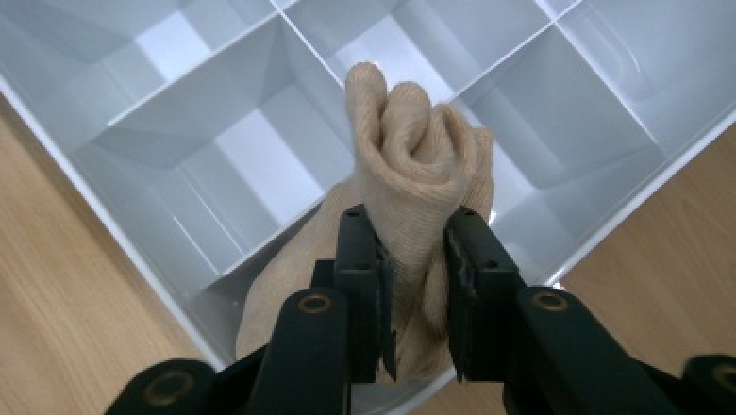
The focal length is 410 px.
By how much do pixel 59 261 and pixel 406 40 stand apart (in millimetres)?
191

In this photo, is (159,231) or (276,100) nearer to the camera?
(159,231)

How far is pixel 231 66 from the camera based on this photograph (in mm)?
150

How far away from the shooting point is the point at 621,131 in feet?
0.518

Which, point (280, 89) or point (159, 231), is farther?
point (280, 89)

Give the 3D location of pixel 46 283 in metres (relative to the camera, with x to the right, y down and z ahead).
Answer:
(-0.141, 0.034, 0.180)

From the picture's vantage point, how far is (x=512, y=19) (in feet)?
0.552

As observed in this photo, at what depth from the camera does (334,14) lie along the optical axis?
0.557 feet

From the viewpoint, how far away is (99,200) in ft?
0.355

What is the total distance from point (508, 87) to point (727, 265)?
142mm

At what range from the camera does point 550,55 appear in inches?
6.41

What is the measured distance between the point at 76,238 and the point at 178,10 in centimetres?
11.6

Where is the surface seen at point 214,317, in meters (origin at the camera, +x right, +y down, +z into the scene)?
(-0.041, 0.030, 0.110)

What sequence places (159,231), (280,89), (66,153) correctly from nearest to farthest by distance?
(66,153) < (159,231) < (280,89)

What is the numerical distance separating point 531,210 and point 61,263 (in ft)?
0.698

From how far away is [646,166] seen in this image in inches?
5.37

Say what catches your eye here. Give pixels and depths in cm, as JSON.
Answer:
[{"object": "white dividers", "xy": [255, 102], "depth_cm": 18.8}, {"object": "white divided tray", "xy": [142, 236], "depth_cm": 11.7}, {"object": "rolled beige sock", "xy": [410, 170], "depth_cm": 8.0}]

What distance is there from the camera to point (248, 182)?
189mm
